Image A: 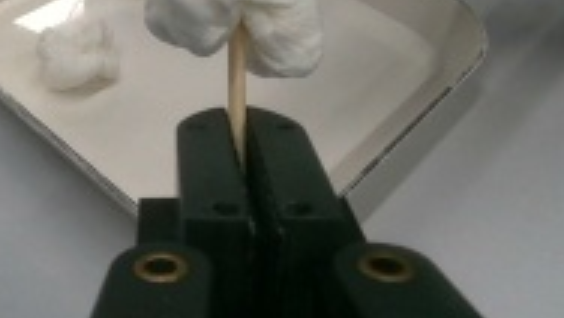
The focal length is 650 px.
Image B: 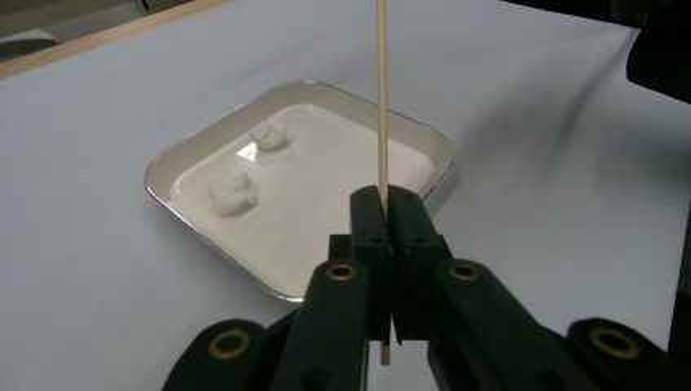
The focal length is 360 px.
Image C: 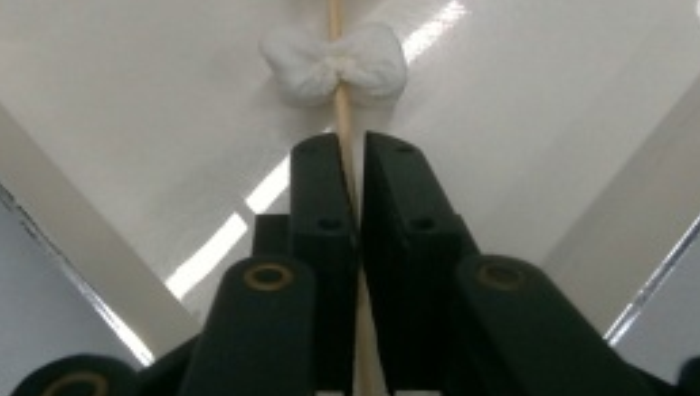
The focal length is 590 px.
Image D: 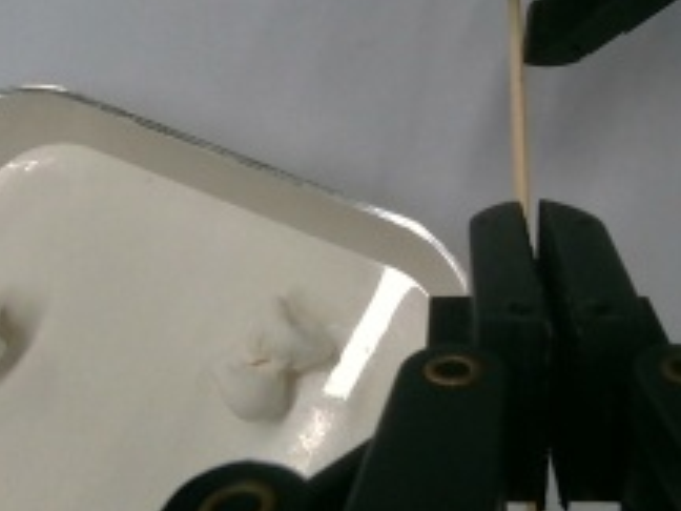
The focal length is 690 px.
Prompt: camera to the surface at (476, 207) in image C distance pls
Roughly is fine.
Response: Estimated at 12 cm.

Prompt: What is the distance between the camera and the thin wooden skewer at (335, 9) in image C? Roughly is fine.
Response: 12 cm from the camera.

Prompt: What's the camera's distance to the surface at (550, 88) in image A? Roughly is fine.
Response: The camera is 25 cm from the surface at (550, 88) in image A.

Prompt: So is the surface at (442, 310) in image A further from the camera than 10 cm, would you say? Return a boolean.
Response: False

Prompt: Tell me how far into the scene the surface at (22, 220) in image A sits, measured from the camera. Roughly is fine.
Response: That's 17 cm.

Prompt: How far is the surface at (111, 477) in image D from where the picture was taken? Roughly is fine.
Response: The camera is 17 cm from the surface at (111, 477) in image D.

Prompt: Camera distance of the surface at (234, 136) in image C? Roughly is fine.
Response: Estimated at 12 cm.

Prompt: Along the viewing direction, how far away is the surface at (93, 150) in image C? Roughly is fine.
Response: About 11 cm from the camera.

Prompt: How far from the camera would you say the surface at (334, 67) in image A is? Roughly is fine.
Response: Estimated at 23 cm.

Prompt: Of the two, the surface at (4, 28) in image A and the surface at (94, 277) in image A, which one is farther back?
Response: The surface at (4, 28) in image A, by depth.

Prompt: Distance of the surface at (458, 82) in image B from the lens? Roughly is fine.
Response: About 31 cm.

